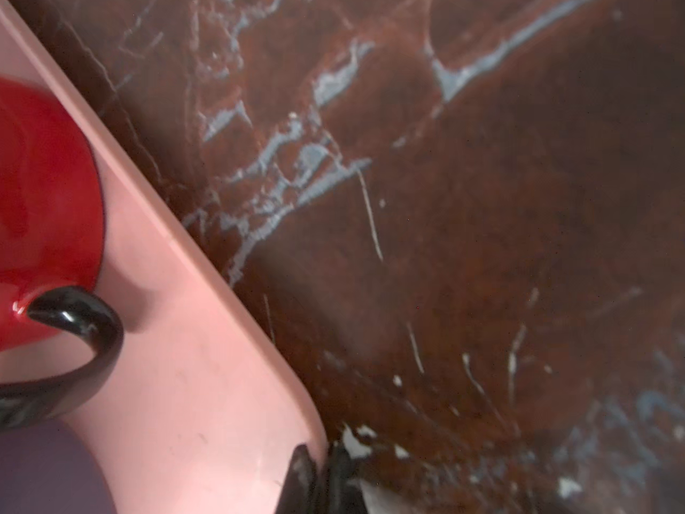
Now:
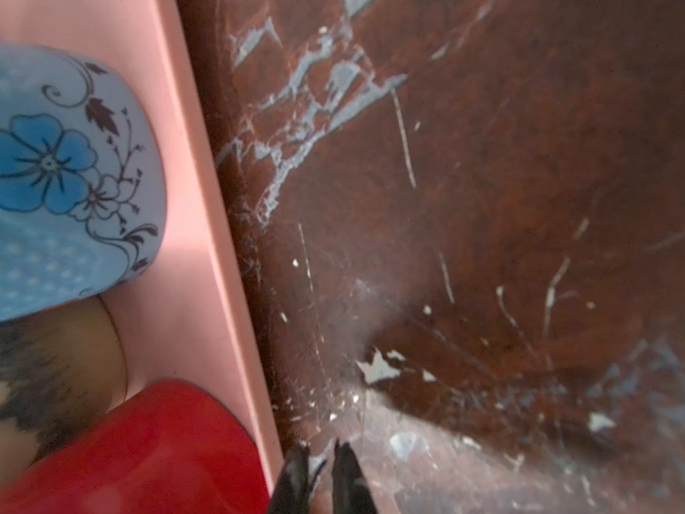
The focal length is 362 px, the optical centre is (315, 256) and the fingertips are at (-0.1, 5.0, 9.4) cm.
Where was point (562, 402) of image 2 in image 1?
[533, 469]
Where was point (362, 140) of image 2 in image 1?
[330, 215]
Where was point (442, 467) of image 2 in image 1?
out of view
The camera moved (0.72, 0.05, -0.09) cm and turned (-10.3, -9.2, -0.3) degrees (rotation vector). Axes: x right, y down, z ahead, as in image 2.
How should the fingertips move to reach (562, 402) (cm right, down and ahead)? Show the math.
Same point in image 1: (533, 469)
Lens distortion: small
With the camera's turn undone = (533, 469) rotated by (10.3, 9.2, 0.3) degrees = (595, 408)
Disparity in x = 595 − 562 = 33 px
Pixels from centre = 595 − 315 = 280 px
Depth = (focal length × move right − pixels from centre × move ahead) ÷ disparity = (362 × 0.72 − 280 × (-0.09)) ÷ 33 = (260.64 − (-25.2)) ÷ 33 = 285.84 ÷ 33 = 8.7 cm
Right of the camera ≈ 5.9 cm
Down from the camera ≈ 3.3 cm
From the fingertips = (right, down, depth) − fingertips = (5.9, 3.3, 8.7) − (-0.1, 5.0, 9.4) = (6.0, -1.7, -0.7) cm
Between the fingers? no
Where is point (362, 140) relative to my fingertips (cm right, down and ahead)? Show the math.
Same point in image 1: (330, 215)
Lens distortion: small
With the camera's turn undone = (330, 215) rotated by (10.3, 9.2, 0.3) degrees = (391, 146)
Disparity in x = 391 − 362 = 29 px
Pixels from centre = 391 − 315 = 76 px
Depth = (focal length × move right − pixels from centre × move ahead) ÷ disparity = (362 × 0.72 − 76 × (-0.09)) ÷ 29 = (260.64 − (-6.84)) ÷ 29 = 267.48 ÷ 29 = 9.2 cm
Right of the camera ≈ 1.2 cm
Down from the camera ≈ -2.8 cm
From the fingertips = (right, down, depth) − fingertips = (1.2, -2.8, 9.2) − (-0.1, 5.0, 9.4) = (1.3, -7.8, -0.2) cm
Between the fingers? no
